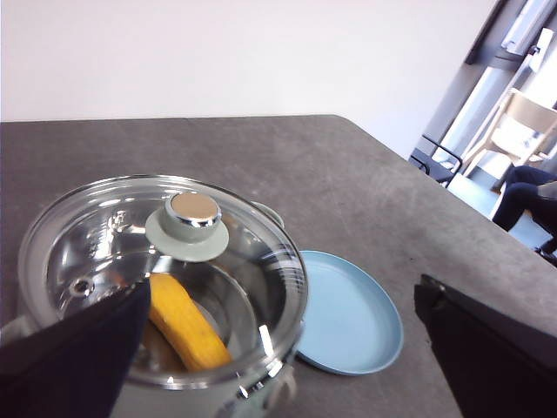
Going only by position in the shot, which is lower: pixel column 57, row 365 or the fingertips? pixel column 57, row 365
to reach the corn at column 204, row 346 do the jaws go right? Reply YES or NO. NO
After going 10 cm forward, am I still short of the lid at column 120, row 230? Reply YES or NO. YES
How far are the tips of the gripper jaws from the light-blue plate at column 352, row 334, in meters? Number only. 0.419
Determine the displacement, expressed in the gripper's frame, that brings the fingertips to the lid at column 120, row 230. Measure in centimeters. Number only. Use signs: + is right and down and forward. (-16.3, 8.5, 24.6)
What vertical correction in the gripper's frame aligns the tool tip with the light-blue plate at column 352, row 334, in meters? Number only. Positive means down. 0.264
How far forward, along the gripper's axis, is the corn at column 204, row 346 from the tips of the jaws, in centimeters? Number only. 15.7
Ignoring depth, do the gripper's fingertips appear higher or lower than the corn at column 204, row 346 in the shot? higher
